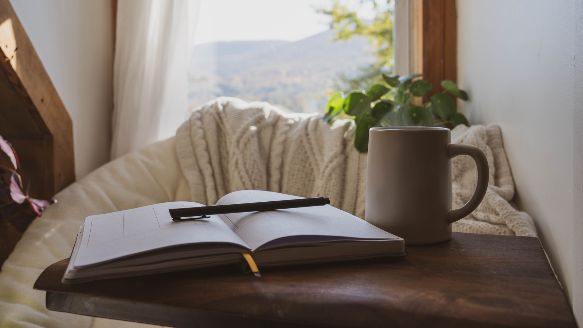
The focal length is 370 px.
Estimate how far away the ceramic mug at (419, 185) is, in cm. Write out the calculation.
Edge pixels: (365, 185), (488, 185)
Actual size parallel to the image plane ≈ 15.7 cm
Size in the image = 488 - 365 = 123 px
Distance = focal length · actual size / size in the image = 370 · 15.7 / 123 = 47.2 cm
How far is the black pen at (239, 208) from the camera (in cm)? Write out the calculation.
Edge pixels: (170, 215), (329, 202)
Actual size parallel to the image plane ≈ 20.2 cm
Size in the image = √((329 - 170)² + (215 - 202)²) = 160 px
Distance = focal length · actual size / size in the image = 370 · 20.2 / 160 = 46.7 cm
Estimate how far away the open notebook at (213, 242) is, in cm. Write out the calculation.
Edge pixels: (71, 257), (404, 240)
Actual size parallel to the image plane ≈ 35.8 cm
Size in the image = √((404 - 71)² + (257 - 240)²) = 333 px
Distance = focal length · actual size / size in the image = 370 · 35.8 / 333 = 39.8 cm
